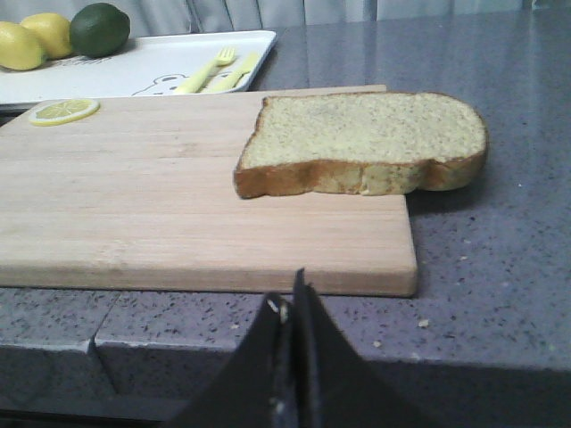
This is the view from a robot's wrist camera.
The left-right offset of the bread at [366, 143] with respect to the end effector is 1.8in to the right.
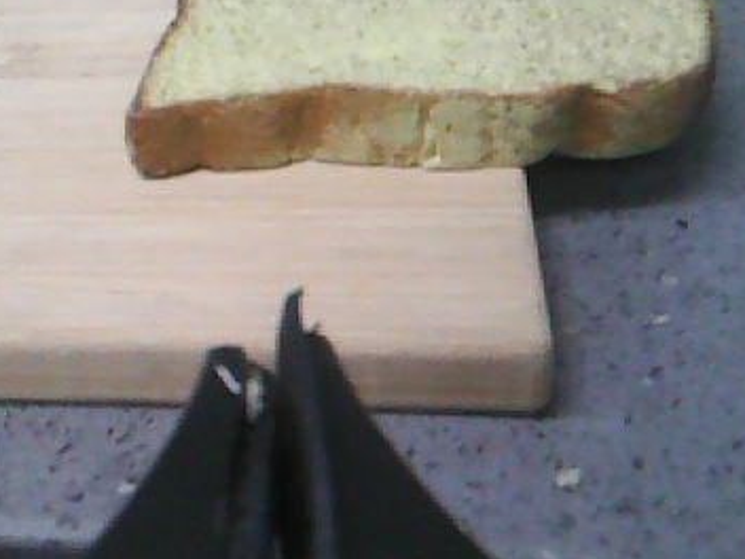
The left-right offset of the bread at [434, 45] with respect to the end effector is 1.7in to the right.
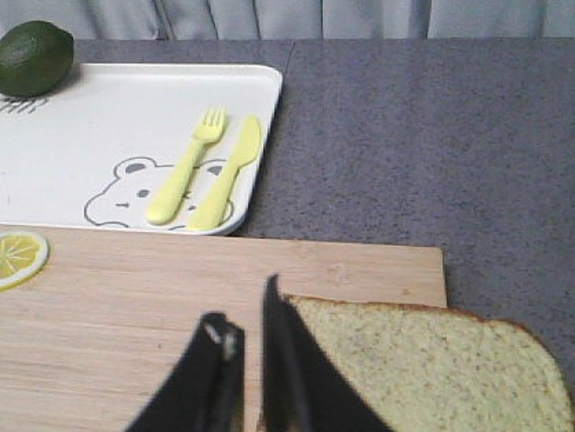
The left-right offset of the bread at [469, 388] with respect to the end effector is 4.2in to the right.
